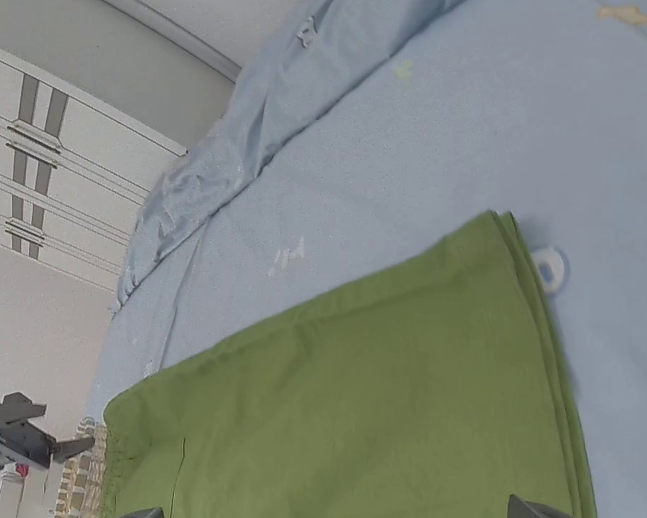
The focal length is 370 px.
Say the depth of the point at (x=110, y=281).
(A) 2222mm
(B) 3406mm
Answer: A
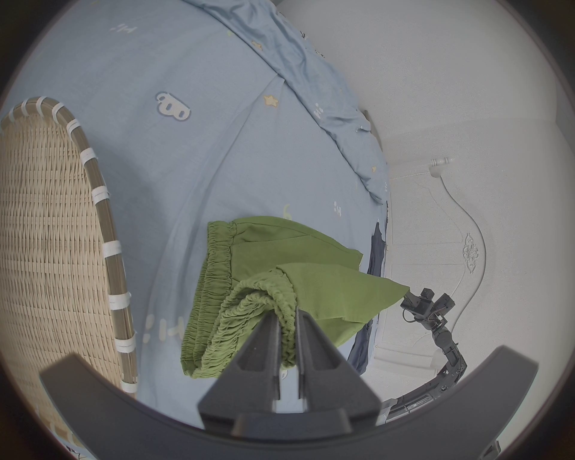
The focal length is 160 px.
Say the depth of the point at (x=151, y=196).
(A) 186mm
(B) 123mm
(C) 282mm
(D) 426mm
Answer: B
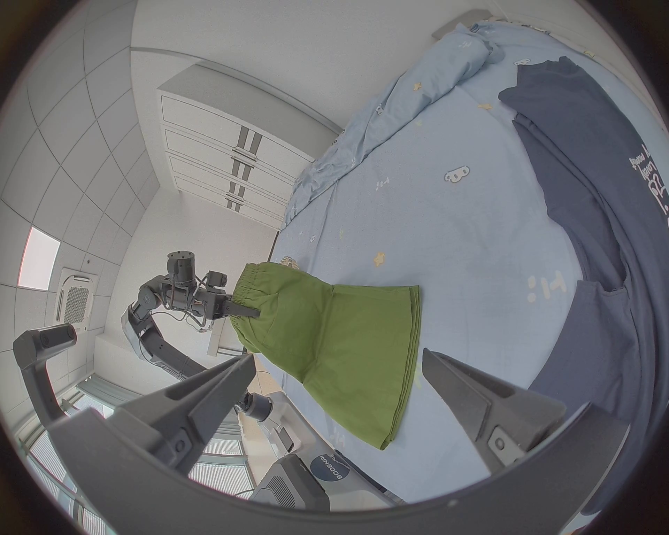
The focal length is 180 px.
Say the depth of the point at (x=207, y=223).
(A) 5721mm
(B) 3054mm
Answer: B
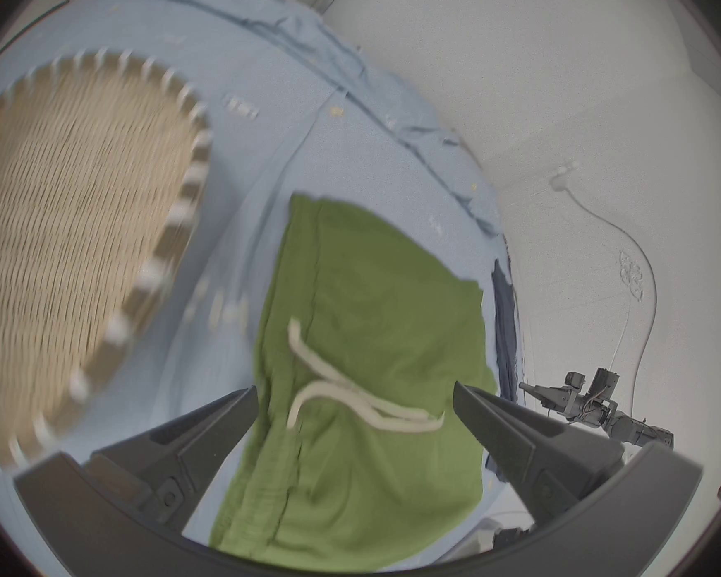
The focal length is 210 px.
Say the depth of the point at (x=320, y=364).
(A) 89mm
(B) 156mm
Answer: B
